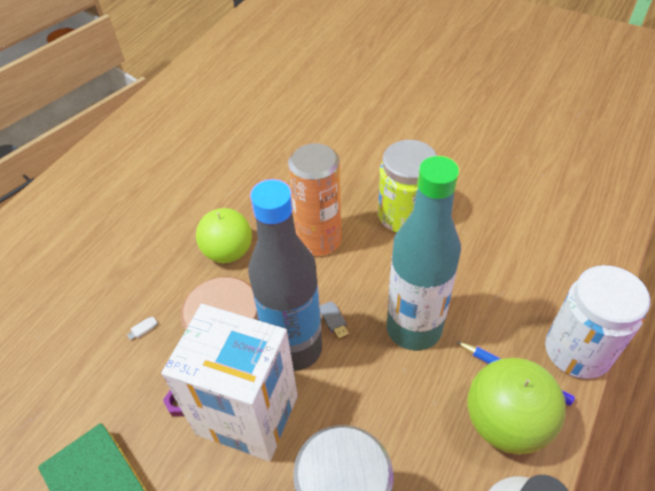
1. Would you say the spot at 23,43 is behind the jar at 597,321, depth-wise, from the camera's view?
yes
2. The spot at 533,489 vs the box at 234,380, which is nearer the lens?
spot at 533,489
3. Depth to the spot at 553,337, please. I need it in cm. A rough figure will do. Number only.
59
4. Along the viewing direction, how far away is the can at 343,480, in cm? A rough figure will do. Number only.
43
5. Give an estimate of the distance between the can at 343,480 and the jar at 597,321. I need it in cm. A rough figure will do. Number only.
26
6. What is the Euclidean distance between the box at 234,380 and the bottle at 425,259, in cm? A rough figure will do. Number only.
19
